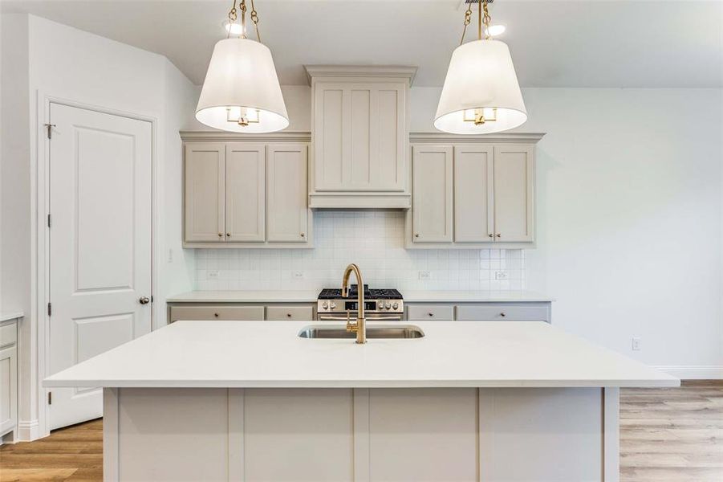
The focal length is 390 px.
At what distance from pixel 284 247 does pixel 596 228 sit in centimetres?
306

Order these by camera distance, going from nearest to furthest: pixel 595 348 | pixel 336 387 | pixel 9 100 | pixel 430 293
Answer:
pixel 336 387, pixel 595 348, pixel 9 100, pixel 430 293

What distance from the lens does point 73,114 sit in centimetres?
276

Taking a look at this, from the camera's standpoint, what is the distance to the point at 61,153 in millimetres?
2707

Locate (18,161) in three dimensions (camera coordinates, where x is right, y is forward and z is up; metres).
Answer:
(-2.30, 2.59, 0.53)

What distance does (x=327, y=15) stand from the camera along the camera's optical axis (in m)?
2.62

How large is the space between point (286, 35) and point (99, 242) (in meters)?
2.07

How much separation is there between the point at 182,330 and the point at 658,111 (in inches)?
182

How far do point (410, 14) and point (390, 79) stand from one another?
72 centimetres

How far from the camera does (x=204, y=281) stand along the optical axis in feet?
12.4

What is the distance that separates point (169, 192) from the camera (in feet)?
10.7

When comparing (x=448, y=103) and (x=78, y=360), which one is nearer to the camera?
(x=448, y=103)

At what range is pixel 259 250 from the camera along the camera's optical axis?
3797mm

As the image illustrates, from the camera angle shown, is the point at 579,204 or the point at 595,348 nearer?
the point at 595,348

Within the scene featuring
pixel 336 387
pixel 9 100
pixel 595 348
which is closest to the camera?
pixel 336 387

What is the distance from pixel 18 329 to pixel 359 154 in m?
2.74

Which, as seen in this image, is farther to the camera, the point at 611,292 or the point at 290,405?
the point at 611,292

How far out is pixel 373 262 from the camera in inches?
150

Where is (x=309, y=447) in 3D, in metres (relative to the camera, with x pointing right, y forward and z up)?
(-0.20, 1.46, -0.78)

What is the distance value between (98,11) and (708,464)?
4847mm

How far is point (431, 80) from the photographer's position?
367 centimetres

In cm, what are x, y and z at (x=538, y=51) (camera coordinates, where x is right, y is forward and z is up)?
(142, 310, 152)

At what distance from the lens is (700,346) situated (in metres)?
3.77
